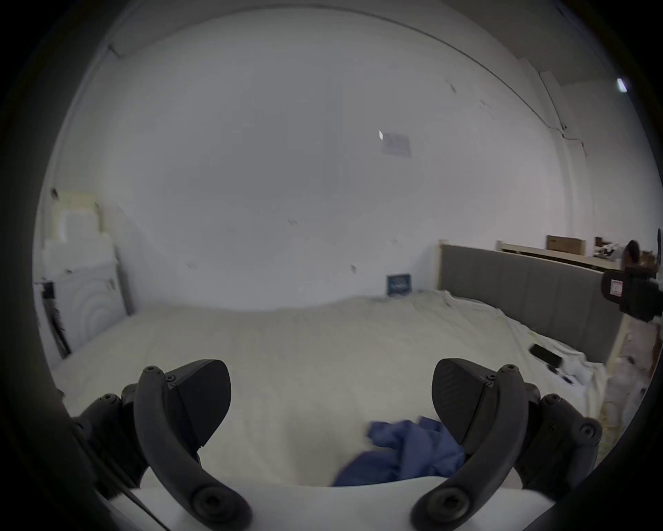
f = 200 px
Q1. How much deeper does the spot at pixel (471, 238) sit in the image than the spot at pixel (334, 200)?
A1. 23.3 cm

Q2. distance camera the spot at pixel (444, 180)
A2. 119.8 cm

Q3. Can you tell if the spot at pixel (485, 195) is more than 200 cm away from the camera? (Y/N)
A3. N

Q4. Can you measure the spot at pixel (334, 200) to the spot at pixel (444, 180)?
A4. 85.5 cm

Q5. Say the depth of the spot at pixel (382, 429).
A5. 31.9 cm

